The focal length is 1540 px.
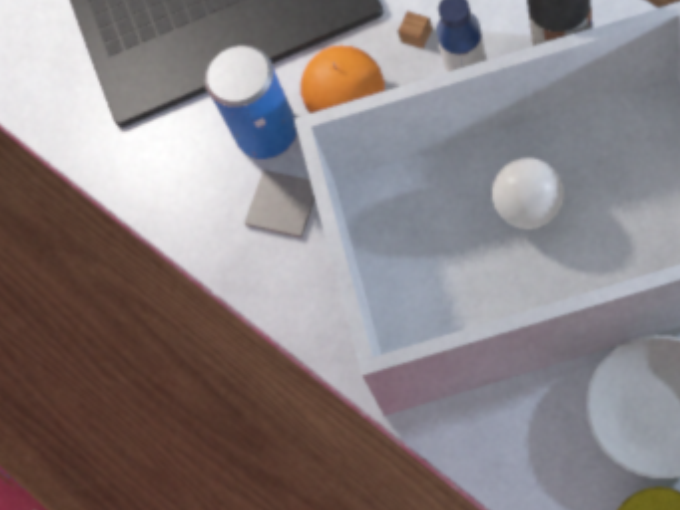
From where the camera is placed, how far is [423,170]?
150.7 cm

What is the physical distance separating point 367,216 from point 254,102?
16.2cm

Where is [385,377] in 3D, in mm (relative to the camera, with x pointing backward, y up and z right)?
(-1331, -105, 40)

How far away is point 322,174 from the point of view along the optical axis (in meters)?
1.394

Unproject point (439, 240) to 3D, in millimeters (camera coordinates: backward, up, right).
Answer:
(-1475, 14, 96)

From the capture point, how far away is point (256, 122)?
147.2 cm

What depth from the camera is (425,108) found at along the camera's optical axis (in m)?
1.435

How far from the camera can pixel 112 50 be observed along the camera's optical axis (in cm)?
161.6

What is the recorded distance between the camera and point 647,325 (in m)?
1.377

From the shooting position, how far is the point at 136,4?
5.357 ft

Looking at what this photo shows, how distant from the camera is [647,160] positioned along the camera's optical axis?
1467 millimetres

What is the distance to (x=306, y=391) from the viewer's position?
2328 mm

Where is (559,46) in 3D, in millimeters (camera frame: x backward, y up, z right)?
(-1400, 192, 202)
